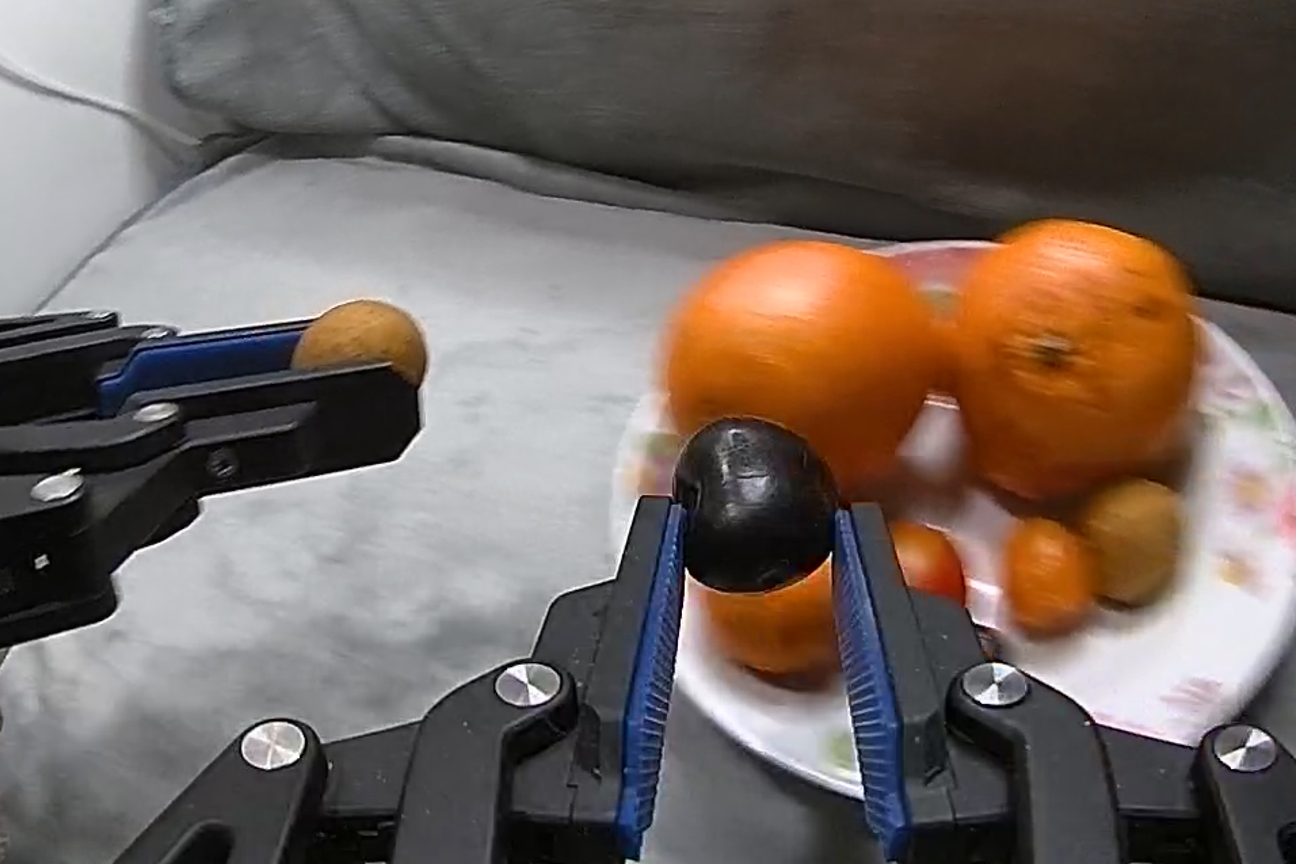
Prompt: How far does the camera sit from the red tomato?
A. 181mm
B. 97mm
C. 28mm
D. 52mm
Response: A.

Prompt: How far is the floral plate from me, looking through this camera?
A. 293mm
B. 84mm
C. 157mm
D. 548mm
Response: C.

Prompt: Distance of the small dark purple-black round fruit from the lens?
A. 565mm
B. 258mm
C. 118mm
D. 1236mm
Response: C.

Prompt: How wide is the small dark purple-black round fruit, for grasping purposes?
A. 42mm
B. 23mm
Response: B.

